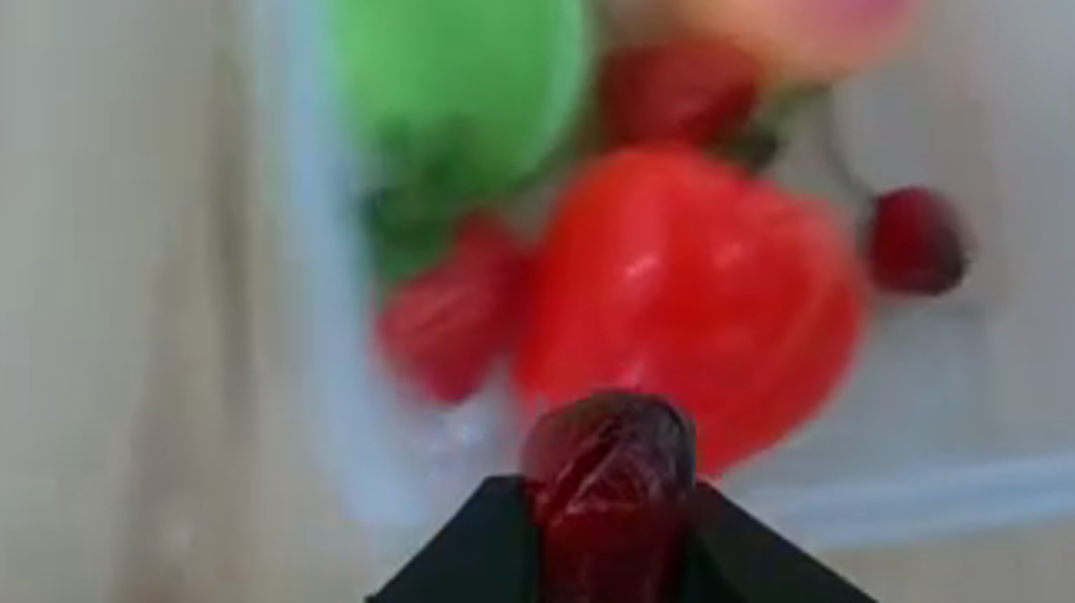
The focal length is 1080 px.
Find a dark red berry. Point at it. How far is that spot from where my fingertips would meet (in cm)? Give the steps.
Where the fingertips would meet: pixel (591, 527), depth ≈ 11.0 cm
Dark red berry: pixel (607, 468), depth ≈ 9.5 cm
Forward = object depth − fingertip depth = 9.5 − 11.0 = -1.5 cm
Right of the fingertips ≈ 0.0 cm
Down from the fingertips ≈ -0.8 cm
Straight-line distance = √(forward² + right² + down²) = √((-1.5)² + 0.0² + (-0.8)²) = 1.7 cm
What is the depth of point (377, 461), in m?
0.20
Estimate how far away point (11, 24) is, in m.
0.21
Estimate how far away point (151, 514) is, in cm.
19.0
